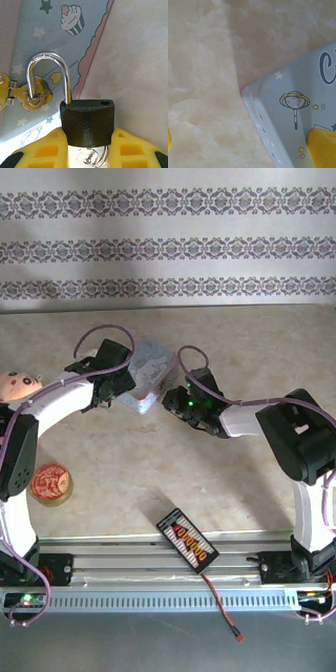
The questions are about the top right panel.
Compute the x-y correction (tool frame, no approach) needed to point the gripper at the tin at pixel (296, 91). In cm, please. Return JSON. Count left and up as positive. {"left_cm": -4.0, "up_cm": 2.7}
